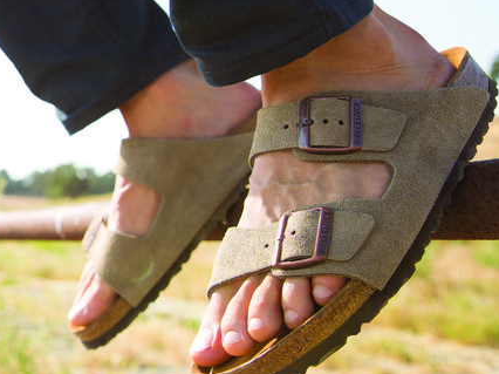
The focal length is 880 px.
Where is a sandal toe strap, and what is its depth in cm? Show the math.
Position in the image: (293, 245)
Opposite edges: (214, 264), (374, 224)
Span in pixels = √((374 − 214)² + (264 − 224)²) = 165 px
Actual span ≈ 9.0 cm
Distance = focal length × actual span ÷ span in pixels = 880 × 9.0 ÷ 165 = 48.0 cm
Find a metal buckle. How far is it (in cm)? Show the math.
Position in the image: (308, 123)
Opposite edges: (298, 130), (361, 124)
Span in pixels = √((361 − 298)² + (130 − 124)²) = 63 px
Actual span ≈ 3.6 cm
Distance = focal length × actual span ÷ span in pixels = 880 × 3.6 ÷ 63 = 50.3 cm
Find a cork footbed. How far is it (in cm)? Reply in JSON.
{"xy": [355, 293], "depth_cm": 46.0}
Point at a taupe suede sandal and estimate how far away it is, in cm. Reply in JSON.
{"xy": [351, 225], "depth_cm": 47.2}
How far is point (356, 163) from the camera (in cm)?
50.4
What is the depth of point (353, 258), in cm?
46.5
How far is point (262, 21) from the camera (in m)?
0.453
